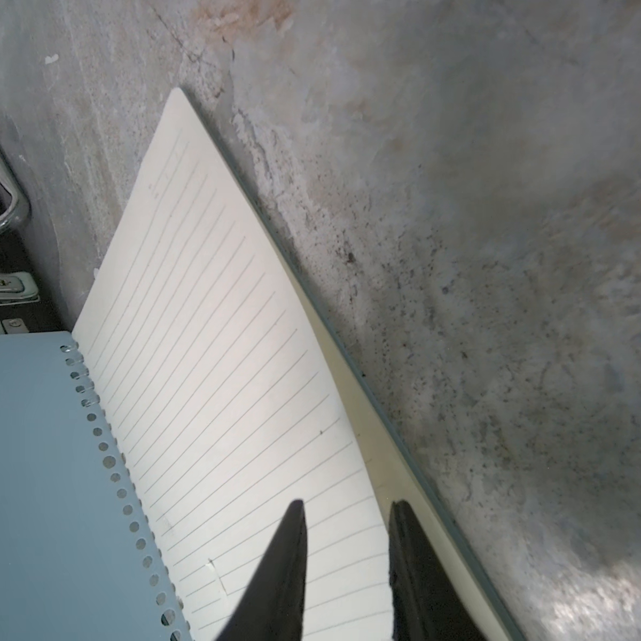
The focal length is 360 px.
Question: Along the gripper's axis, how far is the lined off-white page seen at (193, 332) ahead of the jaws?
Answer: That'd be 8.7 centimeters.

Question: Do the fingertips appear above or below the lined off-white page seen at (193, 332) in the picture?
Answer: In the picture, the fingertips are below the lined off-white page seen at (193, 332).

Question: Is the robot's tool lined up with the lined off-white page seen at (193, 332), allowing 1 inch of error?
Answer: No

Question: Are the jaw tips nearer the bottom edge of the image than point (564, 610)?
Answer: No.

